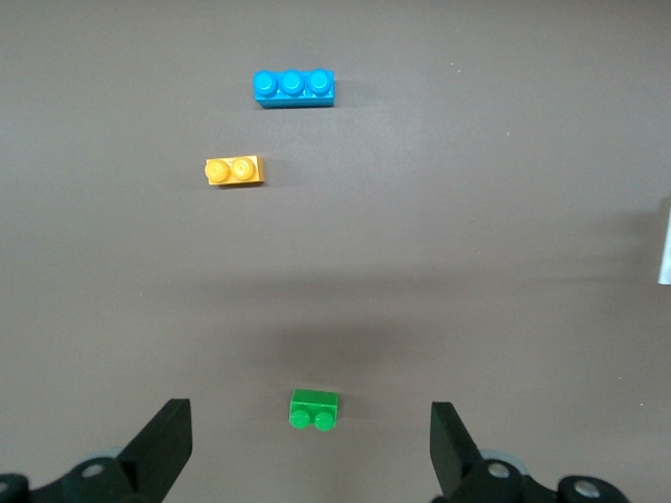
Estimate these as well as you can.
Judging true size rather than image size, which is larger, the yellow block or the blue brick at (x=291, y=88)?
=> The blue brick.
I need the width of the green brick at (x=312, y=408).
=> About 6.2 centimetres.
Would a ruler show the yellow block as wider than 6 centimetres?
=> No.
